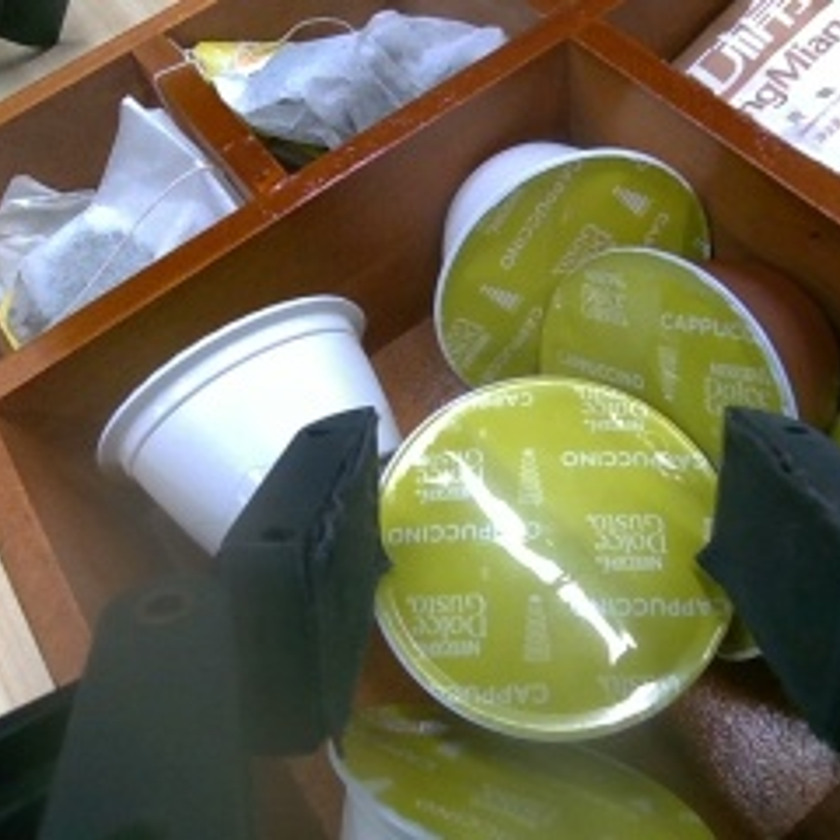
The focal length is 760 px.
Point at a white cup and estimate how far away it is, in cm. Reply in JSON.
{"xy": [201, 428], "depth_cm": 11.9}
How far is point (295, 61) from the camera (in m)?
0.144
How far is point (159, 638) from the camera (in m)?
0.061
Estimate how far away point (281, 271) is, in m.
0.137
